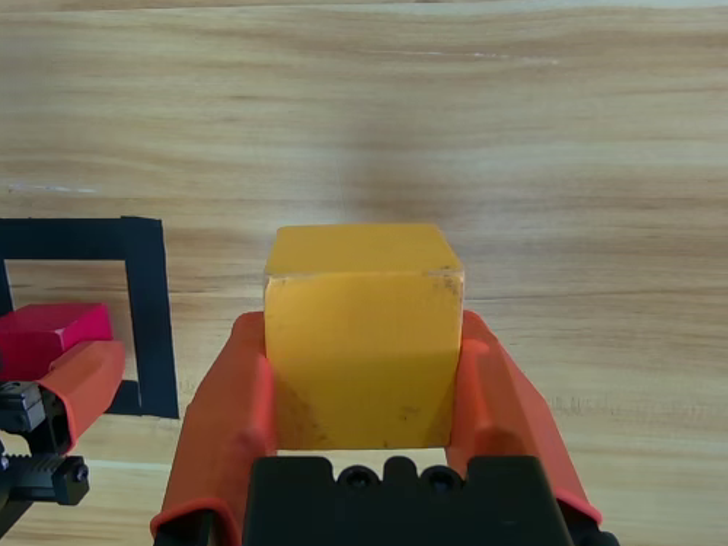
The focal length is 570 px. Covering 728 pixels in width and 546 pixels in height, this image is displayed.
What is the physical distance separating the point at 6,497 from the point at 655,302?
0.266m

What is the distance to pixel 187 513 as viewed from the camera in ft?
0.279

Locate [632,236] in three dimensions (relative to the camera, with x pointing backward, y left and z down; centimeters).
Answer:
(-24.8, -11.4, -1.5)

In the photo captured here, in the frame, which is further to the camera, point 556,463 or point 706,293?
point 706,293

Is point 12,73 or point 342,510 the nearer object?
point 342,510

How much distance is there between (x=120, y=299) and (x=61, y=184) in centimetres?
5.9

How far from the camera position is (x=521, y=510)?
0.075 metres

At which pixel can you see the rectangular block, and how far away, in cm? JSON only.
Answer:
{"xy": [44, 334], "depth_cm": 22.5}

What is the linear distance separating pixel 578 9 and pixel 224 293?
18.8 centimetres

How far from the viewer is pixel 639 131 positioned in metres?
0.237

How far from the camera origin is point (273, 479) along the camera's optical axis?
0.079 metres

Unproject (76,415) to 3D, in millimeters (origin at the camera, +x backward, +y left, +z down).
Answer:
(-204, 107, 53)

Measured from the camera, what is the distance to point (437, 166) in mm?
245

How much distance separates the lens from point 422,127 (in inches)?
9.50

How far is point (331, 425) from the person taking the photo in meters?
0.127

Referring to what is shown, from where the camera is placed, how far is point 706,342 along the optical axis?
10.16 inches

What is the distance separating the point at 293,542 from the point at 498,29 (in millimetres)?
215

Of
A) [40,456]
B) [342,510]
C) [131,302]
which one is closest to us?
[342,510]
